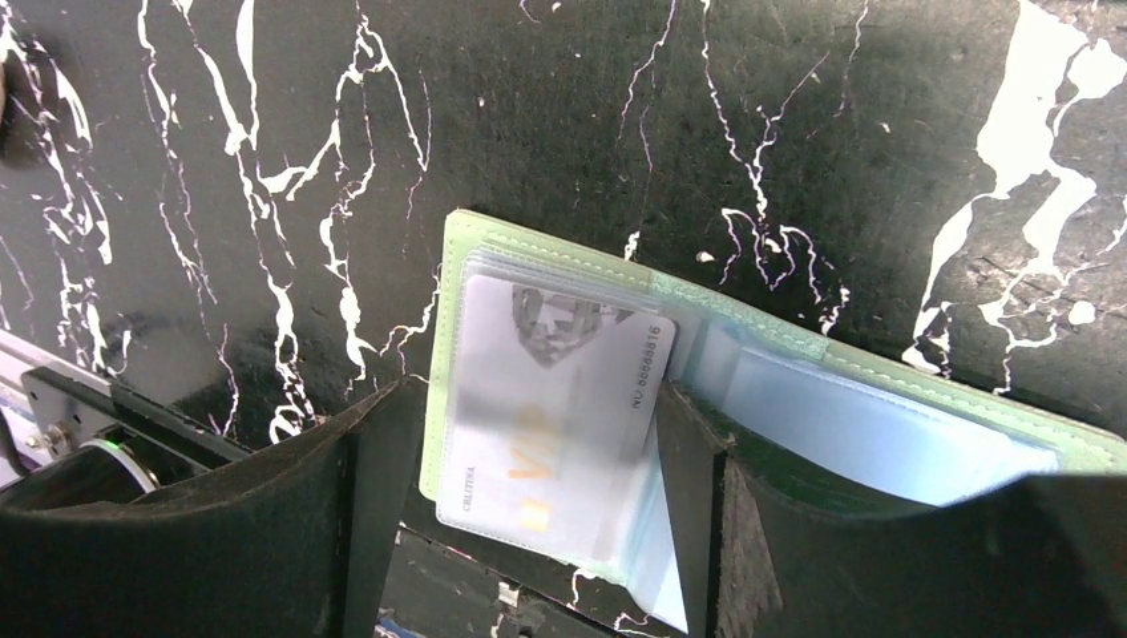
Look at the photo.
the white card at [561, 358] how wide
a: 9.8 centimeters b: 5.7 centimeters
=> b
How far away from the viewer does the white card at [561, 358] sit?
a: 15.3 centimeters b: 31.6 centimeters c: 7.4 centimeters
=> a
